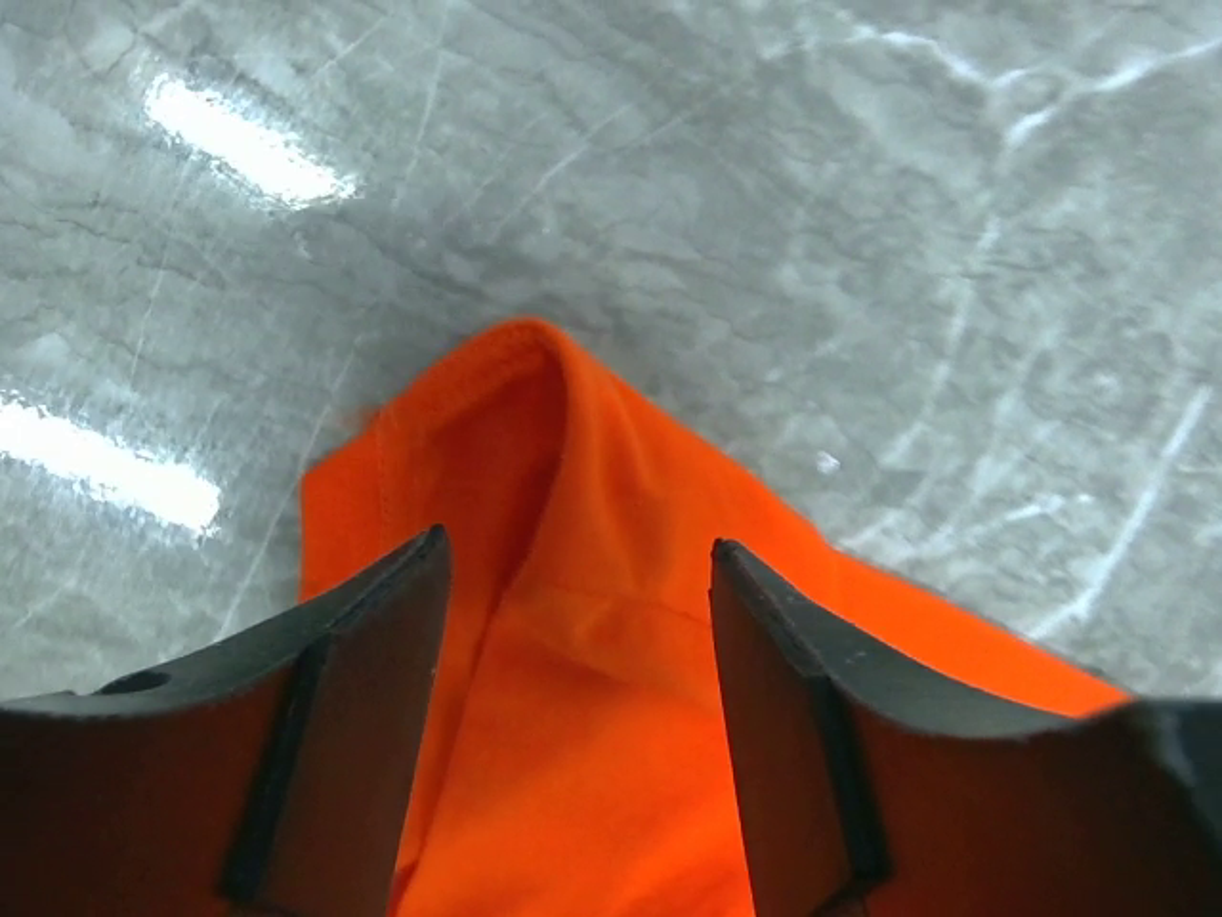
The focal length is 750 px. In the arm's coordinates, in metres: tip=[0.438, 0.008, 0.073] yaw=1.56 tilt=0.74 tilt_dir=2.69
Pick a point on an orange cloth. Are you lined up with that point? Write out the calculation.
Orange cloth: at (575, 793)
Where the gripper would land if it went straight down: (538, 511)
Offset right in the image ~ 0.016 m
Offset up in the image ~ -0.095 m
Image right, in the arm's axes = (cos(yaw), sin(yaw)) = (cos(1.56), sin(1.56)) = (0.011, 1.000)
Image up, in the arm's axes = (-sin(yaw), cos(yaw)) = (-1.000, 0.011)
Move = offset right * image right + offset up * image up = 0.016 * (0.011, 1.000) + (-0.095) * (-1.000, 0.011) = (0.095, 0.015) m
New position = tip + move = (0.438, 0.008) + (0.095, 0.015) = (0.533, 0.023) m
Distance to move = sqrt(0.095**2 + 0.015**2) = 0.096 m
Lined up (within 0.02 m)? 0.096 >= 0.02, so no
